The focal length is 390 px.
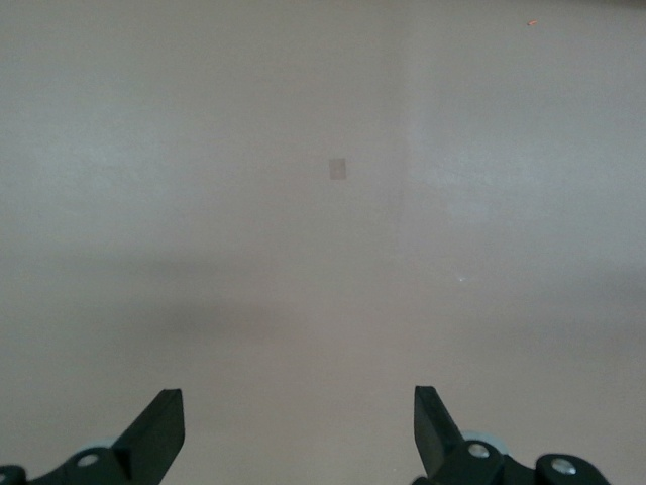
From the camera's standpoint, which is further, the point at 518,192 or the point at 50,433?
the point at 50,433

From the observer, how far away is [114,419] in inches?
23.81

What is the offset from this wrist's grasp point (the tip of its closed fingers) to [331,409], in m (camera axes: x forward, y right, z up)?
(0.440, 0.019, -0.190)

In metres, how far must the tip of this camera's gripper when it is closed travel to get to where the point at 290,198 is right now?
0.426

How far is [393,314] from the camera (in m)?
0.587

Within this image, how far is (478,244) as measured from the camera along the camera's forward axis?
57.4 centimetres

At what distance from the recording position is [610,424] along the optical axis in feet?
1.985

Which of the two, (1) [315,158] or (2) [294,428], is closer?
(1) [315,158]

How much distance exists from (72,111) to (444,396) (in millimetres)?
692

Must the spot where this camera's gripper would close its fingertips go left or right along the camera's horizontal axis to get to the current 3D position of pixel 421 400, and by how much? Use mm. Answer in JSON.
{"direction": "right", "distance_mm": 46}

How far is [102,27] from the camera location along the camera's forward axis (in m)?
0.540

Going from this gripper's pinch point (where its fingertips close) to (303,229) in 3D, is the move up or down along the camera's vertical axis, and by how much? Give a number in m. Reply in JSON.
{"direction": "up", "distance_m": 0.087}

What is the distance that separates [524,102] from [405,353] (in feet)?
1.320

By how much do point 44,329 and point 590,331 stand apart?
82.9cm

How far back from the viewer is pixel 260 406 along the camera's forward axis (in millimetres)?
604

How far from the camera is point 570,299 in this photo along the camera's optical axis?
22.97 inches

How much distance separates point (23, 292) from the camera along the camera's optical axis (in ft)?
1.908

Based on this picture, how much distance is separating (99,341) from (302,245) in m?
0.343

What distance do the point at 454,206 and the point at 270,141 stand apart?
0.282 m

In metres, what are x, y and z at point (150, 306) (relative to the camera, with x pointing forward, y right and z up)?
(0.585, -0.263, -0.090)

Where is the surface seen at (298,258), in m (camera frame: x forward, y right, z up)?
(0.577, -0.041, -0.017)

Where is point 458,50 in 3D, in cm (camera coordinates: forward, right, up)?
(54.3, 18.5, 27.5)

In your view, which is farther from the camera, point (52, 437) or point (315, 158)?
point (52, 437)

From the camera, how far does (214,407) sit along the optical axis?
0.604 meters

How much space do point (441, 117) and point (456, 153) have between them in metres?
0.054
